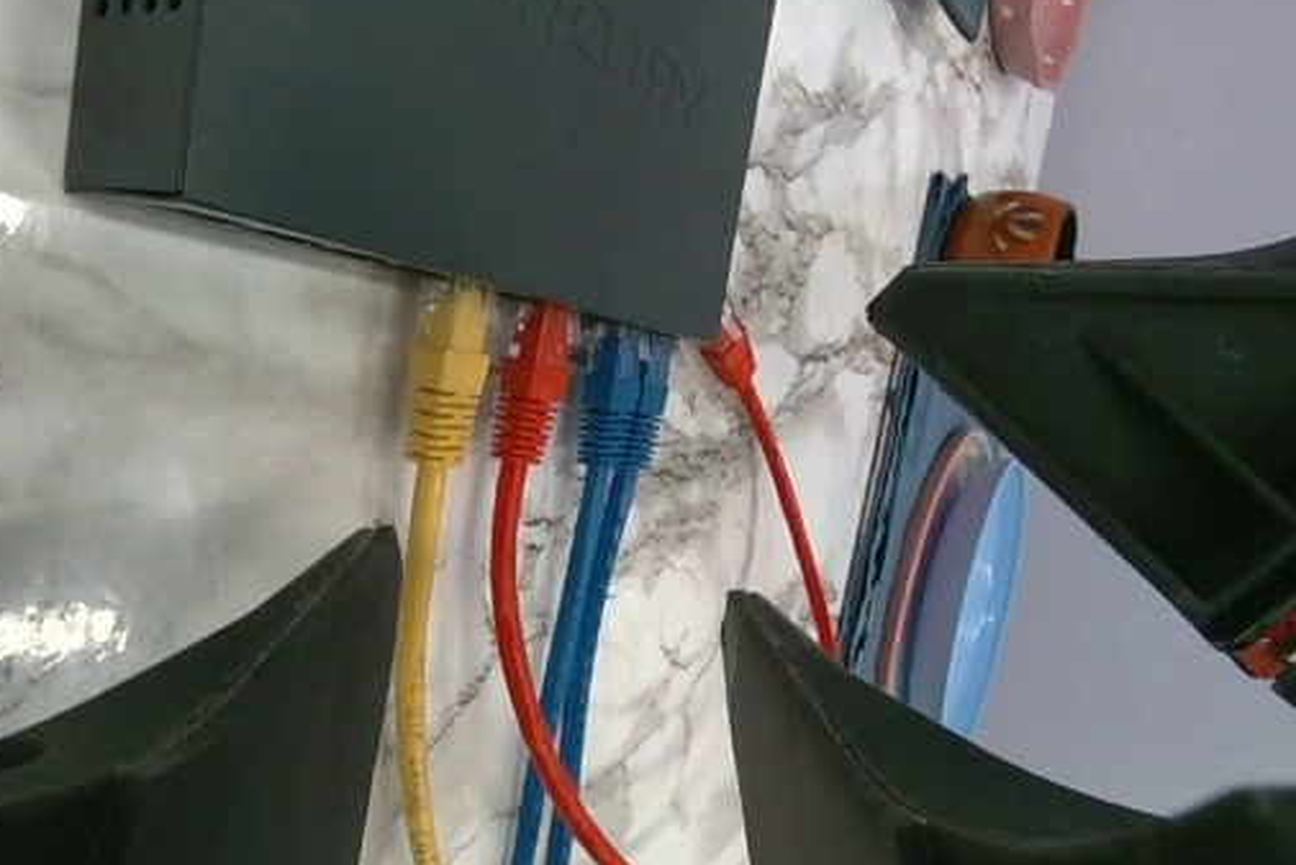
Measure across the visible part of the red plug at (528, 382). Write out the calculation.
True size ≈ 1.5 cm
Edge pixels: (502, 379), (569, 387)
Size in pixels = √((569 - 502)² + (387 - 379)²) = 67 px
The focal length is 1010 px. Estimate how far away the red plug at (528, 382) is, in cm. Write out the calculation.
Depth = focal length · true size / size in pixels = 1010 · 1.5 / 67 = 22.6 cm
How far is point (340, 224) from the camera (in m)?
0.14
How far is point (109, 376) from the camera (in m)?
0.14
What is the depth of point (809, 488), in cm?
41.6
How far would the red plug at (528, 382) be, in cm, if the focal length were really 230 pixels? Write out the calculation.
Depth = focal length · true size / size in pixels = 230 · 1.5 / 67 = 5.1 cm
